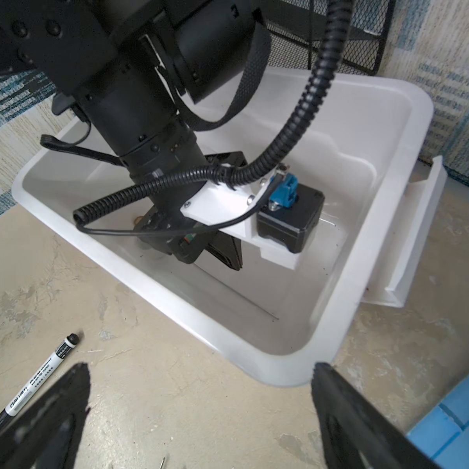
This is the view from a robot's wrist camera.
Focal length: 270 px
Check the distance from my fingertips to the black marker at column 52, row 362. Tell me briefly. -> The black marker at column 52, row 362 sits 32.7 centimetres from the gripper's fingertips.
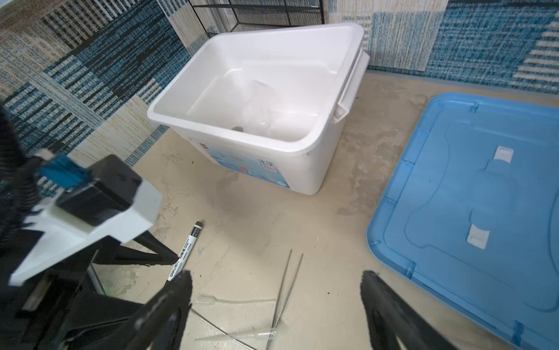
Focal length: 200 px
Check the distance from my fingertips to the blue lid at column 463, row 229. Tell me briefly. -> The blue lid at column 463, row 229 sits 31.7 centimetres from the gripper's fingertips.
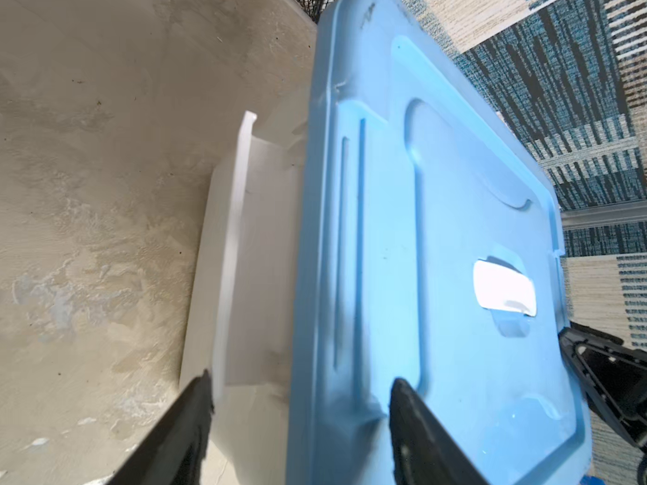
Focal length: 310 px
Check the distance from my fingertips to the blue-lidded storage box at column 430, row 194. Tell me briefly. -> The blue-lidded storage box at column 430, row 194 sits 10.6 centimetres from the gripper's fingertips.
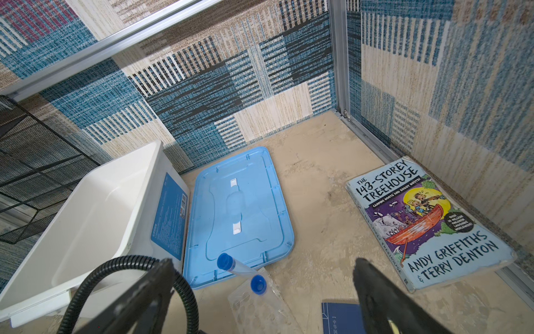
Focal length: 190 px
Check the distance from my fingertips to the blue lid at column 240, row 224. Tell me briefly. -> The blue lid at column 240, row 224 sits 35.7 centimetres from the gripper's fingertips.
